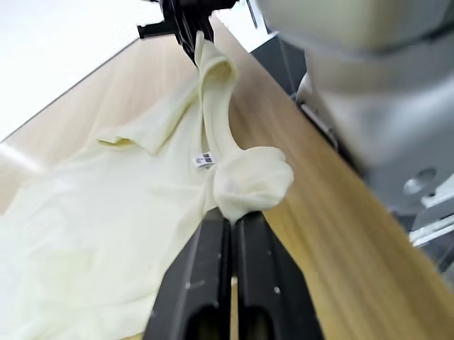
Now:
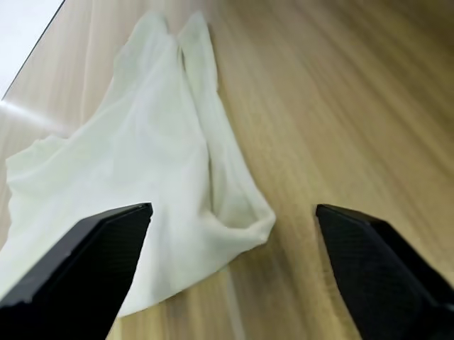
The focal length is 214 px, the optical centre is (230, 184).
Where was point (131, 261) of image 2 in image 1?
on the gripper
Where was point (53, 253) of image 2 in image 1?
on the gripper
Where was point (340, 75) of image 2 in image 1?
[283, 221]
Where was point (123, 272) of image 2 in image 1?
on the gripper
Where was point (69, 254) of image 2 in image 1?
on the gripper
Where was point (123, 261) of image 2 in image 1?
on the gripper
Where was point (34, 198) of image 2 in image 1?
out of view
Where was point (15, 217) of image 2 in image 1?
out of view
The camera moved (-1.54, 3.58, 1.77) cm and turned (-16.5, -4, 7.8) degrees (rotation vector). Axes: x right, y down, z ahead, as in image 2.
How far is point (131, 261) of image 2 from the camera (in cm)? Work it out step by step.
Same point in image 1: it moves with the camera, so can't triangulate
Depth ~ 8.2 cm
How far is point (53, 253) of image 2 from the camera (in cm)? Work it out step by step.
Same point in image 1: it moves with the camera, so can't triangulate
Depth ~ 5.5 cm
